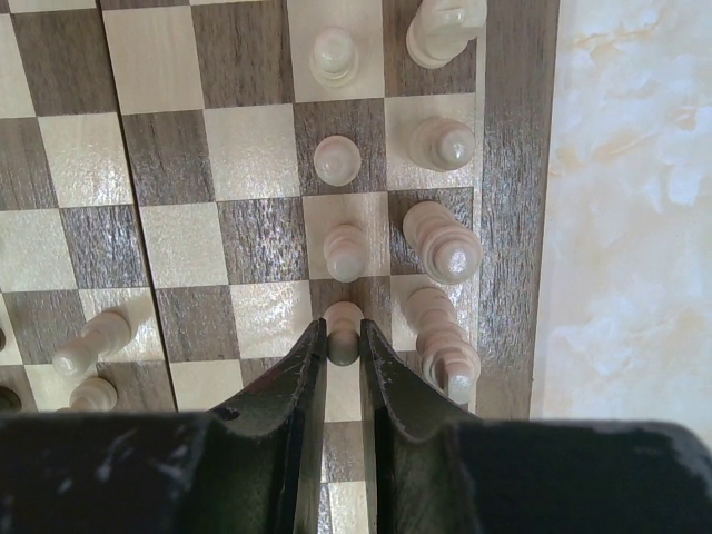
**Question:** For the log: distance between the surface at (x=106, y=105) and the surface at (x=381, y=422)? Give it in cm.
**Answer:** 13.8cm

**Question:** Are the camera and the surface at (x=335, y=121) separated by more than 8.8cm? Yes or no?
**Answer:** yes

**Question:** Looking at this photo, is the surface at (x=575, y=332) farther from the camera than the surface at (x=381, y=422)? Yes or no?
**Answer:** yes

**Question:** distance the surface at (x=335, y=121) and the surface at (x=575, y=332)
Give it in cm.
**Answer:** 13.9cm

